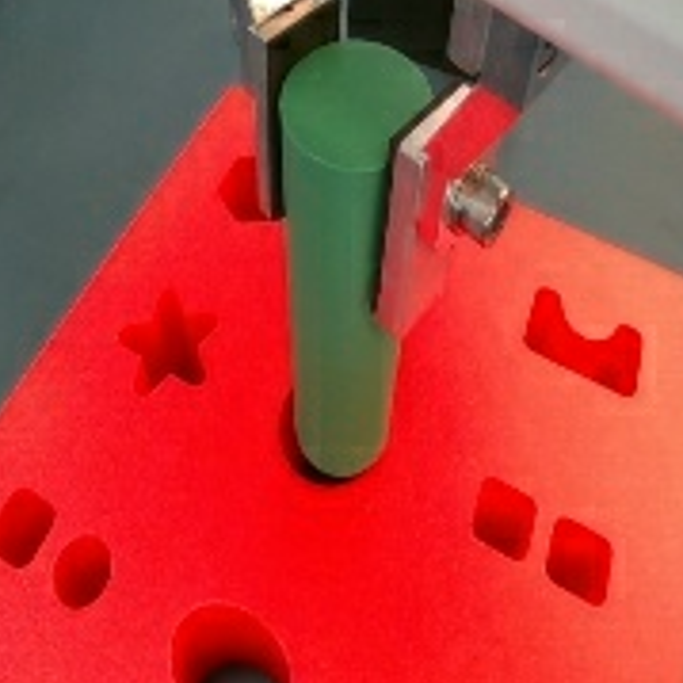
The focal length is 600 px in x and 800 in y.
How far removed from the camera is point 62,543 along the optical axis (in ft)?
0.604

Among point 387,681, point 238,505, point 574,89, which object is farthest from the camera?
point 574,89

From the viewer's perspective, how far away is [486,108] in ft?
0.364

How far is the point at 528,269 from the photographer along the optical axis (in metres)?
0.246

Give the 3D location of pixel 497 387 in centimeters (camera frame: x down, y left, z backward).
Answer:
(1.3, -5.6, -21.9)

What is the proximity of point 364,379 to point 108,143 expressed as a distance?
0.250m

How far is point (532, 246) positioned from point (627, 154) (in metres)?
0.147

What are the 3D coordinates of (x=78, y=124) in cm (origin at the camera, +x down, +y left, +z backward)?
(-9.8, 15.8, -35.1)

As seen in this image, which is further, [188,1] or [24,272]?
[188,1]

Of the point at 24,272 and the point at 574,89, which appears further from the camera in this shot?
the point at 574,89

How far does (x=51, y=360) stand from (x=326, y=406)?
4.46 inches

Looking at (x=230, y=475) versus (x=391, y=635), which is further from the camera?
(x=230, y=475)

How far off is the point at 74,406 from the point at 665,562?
0.201 metres

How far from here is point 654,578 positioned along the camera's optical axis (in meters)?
0.189

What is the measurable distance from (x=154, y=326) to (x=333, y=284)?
0.115m

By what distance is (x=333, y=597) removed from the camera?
0.181 meters

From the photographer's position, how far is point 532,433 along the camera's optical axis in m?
0.211

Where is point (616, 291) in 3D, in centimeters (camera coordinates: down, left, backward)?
(-1.5, -10.9, -24.3)

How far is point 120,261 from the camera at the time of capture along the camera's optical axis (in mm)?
239

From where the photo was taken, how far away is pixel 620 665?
6.95 inches

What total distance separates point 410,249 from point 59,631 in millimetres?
135

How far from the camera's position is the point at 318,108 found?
0.415 feet

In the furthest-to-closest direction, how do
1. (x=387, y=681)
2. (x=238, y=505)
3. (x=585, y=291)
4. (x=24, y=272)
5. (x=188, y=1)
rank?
(x=188, y=1)
(x=24, y=272)
(x=585, y=291)
(x=238, y=505)
(x=387, y=681)
